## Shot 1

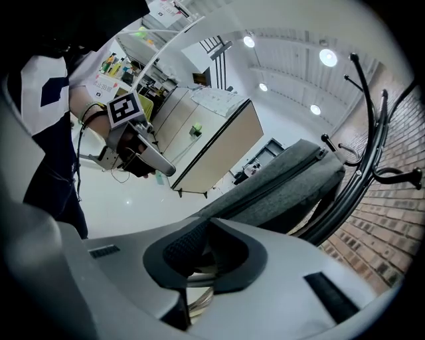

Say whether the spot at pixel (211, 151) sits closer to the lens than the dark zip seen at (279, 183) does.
No
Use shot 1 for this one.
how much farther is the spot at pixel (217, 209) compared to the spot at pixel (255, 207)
30 mm
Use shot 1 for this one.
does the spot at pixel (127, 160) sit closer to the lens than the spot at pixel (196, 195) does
Yes
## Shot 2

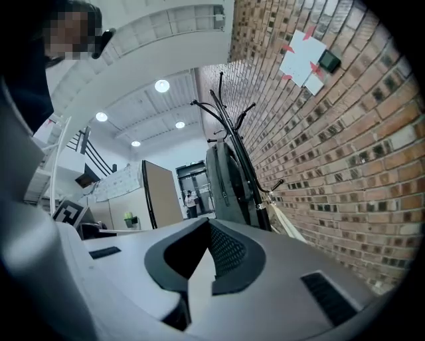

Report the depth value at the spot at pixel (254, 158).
1232 mm
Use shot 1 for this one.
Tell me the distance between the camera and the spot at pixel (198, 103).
1649 mm
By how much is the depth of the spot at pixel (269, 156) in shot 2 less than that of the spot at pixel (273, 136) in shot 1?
3382 mm
